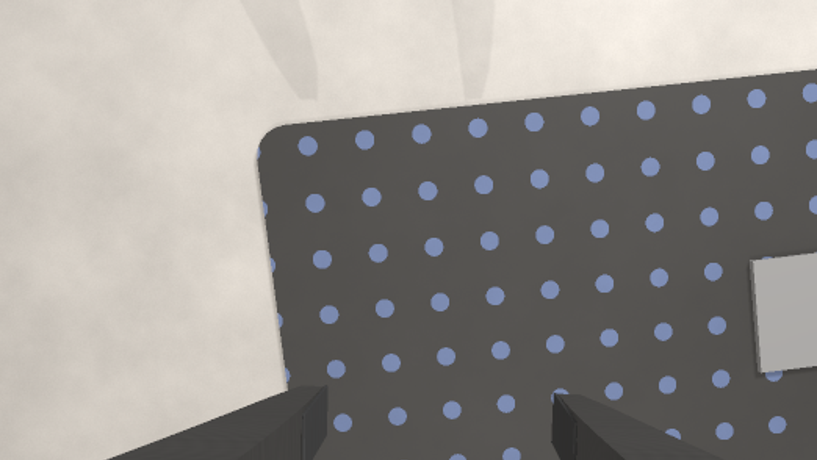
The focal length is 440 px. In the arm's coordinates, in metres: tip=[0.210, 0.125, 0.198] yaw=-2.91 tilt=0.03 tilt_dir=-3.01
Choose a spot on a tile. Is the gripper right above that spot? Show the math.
Tile: at (811, 310)
Spot straight below the gripper: (435, 327)
Offset right in the image: about 0.208 m
Offset up in the image: about 0.016 m
Image right, in the arm's axes = (cos(yaw), sin(yaw)) = (cos(-2.91), sin(-2.91)) = (-0.973, -0.230)
Image up, in the arm's axes = (-sin(yaw), cos(yaw)) = (0.230, -0.973)
Move = offset right * image right + offset up * image up = 0.208 * (-0.973, -0.230) + 0.016 * (0.230, -0.973) = (-0.199, -0.063) m
New position = tip + move = (0.210, 0.125) + (-0.199, -0.063) = (0.011, 0.062) m
Distance to move = sqrt((-0.199)^2 + (-0.063)^2) = 0.209 m
Lined up (within 0.02 m)? 0.209 >= 0.02, so no
